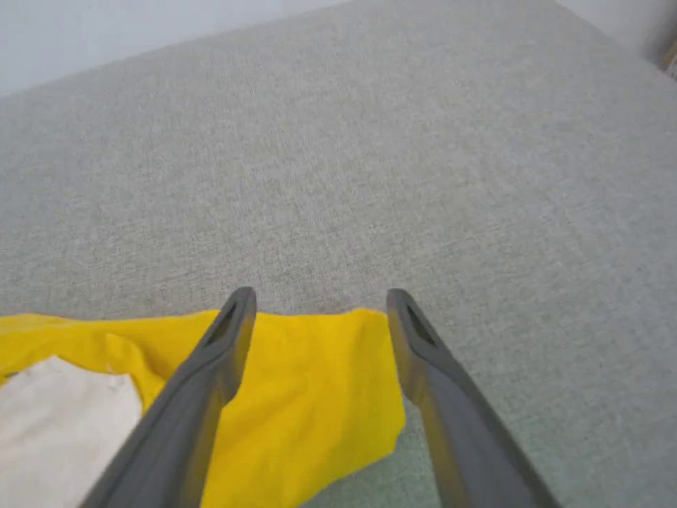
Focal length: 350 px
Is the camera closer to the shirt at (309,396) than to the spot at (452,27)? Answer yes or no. yes
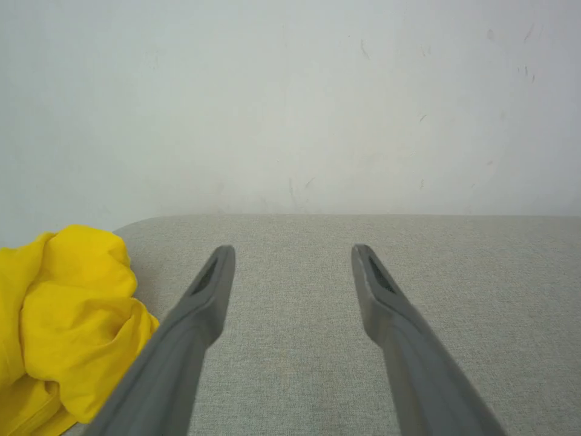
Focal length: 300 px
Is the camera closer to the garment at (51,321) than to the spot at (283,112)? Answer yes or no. yes
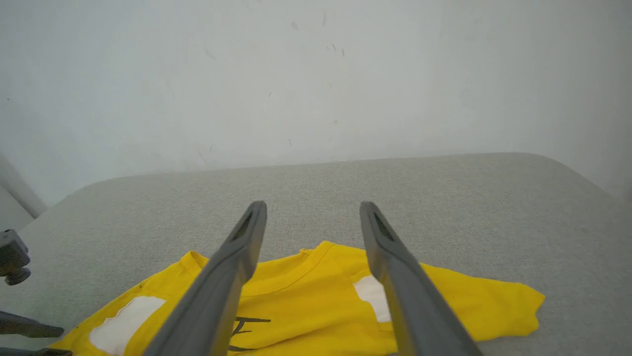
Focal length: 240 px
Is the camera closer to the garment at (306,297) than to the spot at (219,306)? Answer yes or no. no
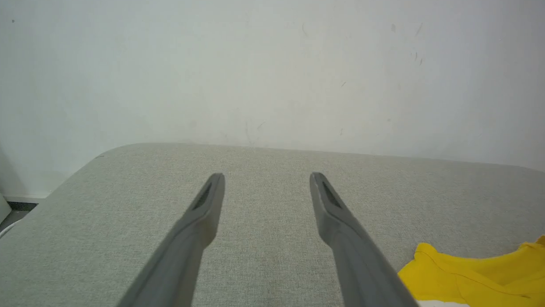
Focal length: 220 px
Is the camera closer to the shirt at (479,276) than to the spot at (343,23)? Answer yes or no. yes
